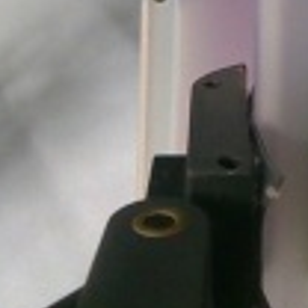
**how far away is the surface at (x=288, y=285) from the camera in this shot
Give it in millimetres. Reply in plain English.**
The distance between the lens and the surface at (x=288, y=285) is 88 mm.

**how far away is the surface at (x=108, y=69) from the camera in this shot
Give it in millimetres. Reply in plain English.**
The distance between the lens and the surface at (x=108, y=69) is 358 mm.

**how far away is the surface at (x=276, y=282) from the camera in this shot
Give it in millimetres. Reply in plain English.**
The distance between the lens and the surface at (x=276, y=282) is 88 mm.

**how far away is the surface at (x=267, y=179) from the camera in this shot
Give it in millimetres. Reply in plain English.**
The distance between the lens and the surface at (x=267, y=179) is 85 mm.

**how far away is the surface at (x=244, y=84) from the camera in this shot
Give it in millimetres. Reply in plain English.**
The distance between the lens and the surface at (x=244, y=84) is 106 mm.

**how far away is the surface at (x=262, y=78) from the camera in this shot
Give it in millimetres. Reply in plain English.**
The distance between the lens and the surface at (x=262, y=78) is 84 mm.

